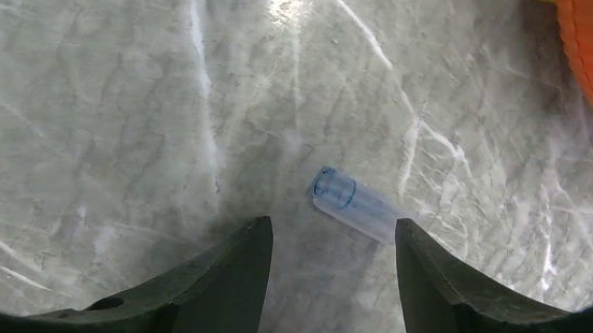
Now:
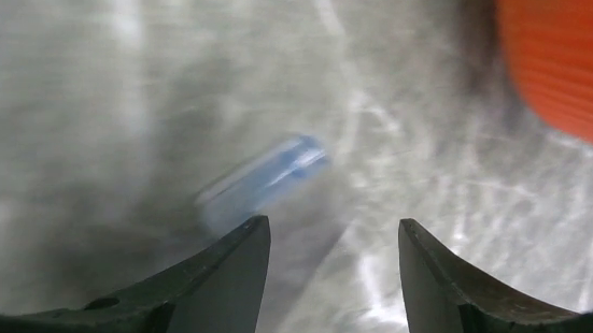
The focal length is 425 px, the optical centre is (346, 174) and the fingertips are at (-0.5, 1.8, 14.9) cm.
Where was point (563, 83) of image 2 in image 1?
out of view
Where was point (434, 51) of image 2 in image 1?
[497, 74]
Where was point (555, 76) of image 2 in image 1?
out of view
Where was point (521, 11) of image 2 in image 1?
[577, 26]
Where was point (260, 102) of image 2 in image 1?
[316, 135]
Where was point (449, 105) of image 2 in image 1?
[520, 128]
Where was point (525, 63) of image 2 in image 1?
[590, 80]
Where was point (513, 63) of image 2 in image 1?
[580, 81]
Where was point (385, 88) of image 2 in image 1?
[444, 115]
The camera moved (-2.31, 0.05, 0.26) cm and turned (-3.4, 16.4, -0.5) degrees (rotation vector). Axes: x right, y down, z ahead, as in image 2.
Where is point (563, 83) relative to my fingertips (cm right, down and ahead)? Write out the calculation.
Match in image 1: out of view, so can't triangulate
Depth by eye ≈ 13.3 cm
Right of the camera = (x − centre x) × depth ÷ focal length = (563 − 346) × 13.3 ÷ 425 = 6.8 cm
Down from the camera = (y − centre y) × depth ÷ focal length = (83 − 174) × 13.3 ÷ 425 = -2.8 cm
From the fingertips = (right, down, depth) − fingertips = (6.8, -2.8, 13.3) − (-0.5, 1.8, 14.9) = (7.3, -4.6, -1.6) cm
Is that point where the fingertips would close? no
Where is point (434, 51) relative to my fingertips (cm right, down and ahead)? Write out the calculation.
Match in image 1: (497, 74)
Lens distortion: small
Corrected for the turn = (497, 74) rotated by (3.4, -16.4, 0.5) degrees = (372, 54)
Shift in x = 372 − 434 = -62 px
Pixels from centre = 372 − 346 = 26 px
Depth = (focal length × move right − pixels from centre × move ahead) ÷ shift = (425 × (-2.31) − 26 × 0.26) ÷ (-62) = (-981.75 − 6.76) ÷ (-62) = -988.51 ÷ (-62) = 15.9 cm
Right of the camera = (x − centre x) × depth ÷ focal length = (434 − 346) × 15.9 ÷ 425 = 3.3 cm
Down from the camera = (y − centre y) × depth ÷ focal length = (51 − 174) × 15.9 ÷ 425 = -4.6 cm
From the fingertips = (right, down, depth) − fingertips = (3.3, -4.6, 15.9) − (-0.5, 1.8, 14.9) = (3.8, -6.4, 1.0) cm
Is that point where the fingertips would close? no
